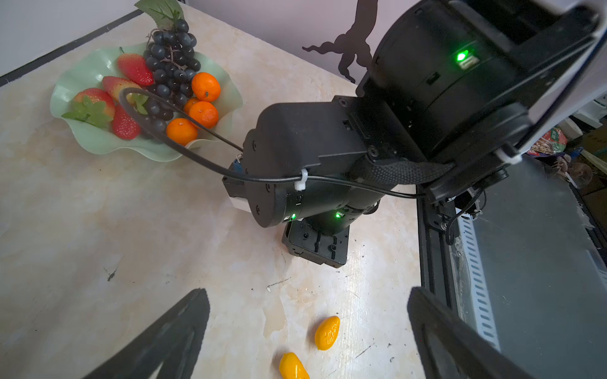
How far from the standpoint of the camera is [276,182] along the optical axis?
10.6 centimetres

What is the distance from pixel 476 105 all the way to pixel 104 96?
15.85 inches

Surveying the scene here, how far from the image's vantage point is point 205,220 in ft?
0.985

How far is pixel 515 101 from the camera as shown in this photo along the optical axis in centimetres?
9.8

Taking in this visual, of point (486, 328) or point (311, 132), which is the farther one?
point (486, 328)

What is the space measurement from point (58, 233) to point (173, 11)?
0.326m

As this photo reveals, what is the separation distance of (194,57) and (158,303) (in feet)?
1.134

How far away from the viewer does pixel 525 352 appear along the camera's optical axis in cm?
33.4

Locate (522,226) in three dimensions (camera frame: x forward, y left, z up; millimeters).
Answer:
(482, -491, -101)

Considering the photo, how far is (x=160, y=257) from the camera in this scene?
26.3cm

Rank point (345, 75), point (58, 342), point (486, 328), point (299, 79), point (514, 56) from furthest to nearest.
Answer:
point (345, 75), point (299, 79), point (486, 328), point (58, 342), point (514, 56)

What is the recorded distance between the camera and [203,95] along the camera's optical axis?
0.340 m

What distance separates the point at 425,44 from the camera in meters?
0.111

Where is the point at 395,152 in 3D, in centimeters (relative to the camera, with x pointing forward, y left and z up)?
(12.5, -5.3, 1.5)

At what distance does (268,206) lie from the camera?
12.3cm

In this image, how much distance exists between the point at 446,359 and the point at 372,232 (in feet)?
0.987

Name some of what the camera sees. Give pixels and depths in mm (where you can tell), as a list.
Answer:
- black cable [185,153]
- fruit bowl [84,137]: 252 mm
